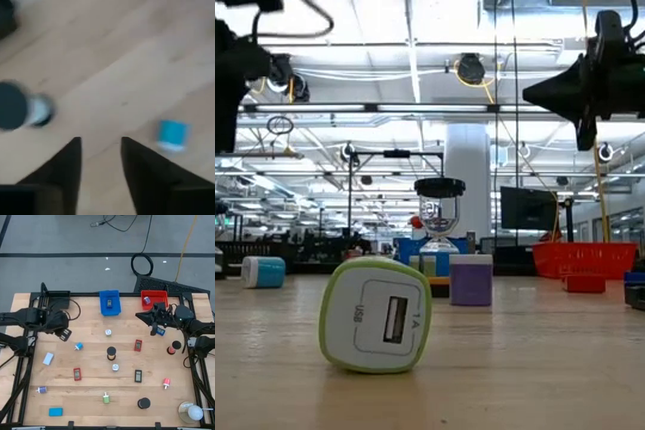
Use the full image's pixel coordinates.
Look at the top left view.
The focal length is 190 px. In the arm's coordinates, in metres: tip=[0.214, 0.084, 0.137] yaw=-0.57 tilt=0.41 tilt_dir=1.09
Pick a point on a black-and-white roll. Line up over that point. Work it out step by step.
Black-and-white roll: at (15, 107)
Going straight down, the gripper lands at: (94, 130)
Error right in the picture ≈ -0.072 m
Error up in the picture ≈ 0.025 m
Picture right, in the arm's axes = (cos(yaw), sin(yaw)) = (cos(-0.57), sin(-0.57)) = (0.842, -0.540)
Picture up, in the arm's axes = (-sin(yaw), cos(yaw)) = (0.540, 0.842)
Move = error right · picture right + error up · picture up = -0.072 · (0.842, -0.540) + 0.025 · (0.540, 0.842) = (-0.047, 0.060) m
New position = tip + move = (0.214, 0.084) + (-0.047, 0.060) = (0.167, 0.144) m
Distance to move = √((-0.047)² + 0.060²) = 0.076 m
Lined up to begin with (within 0.02 m)? 0.076 ≥ 0.02, so no
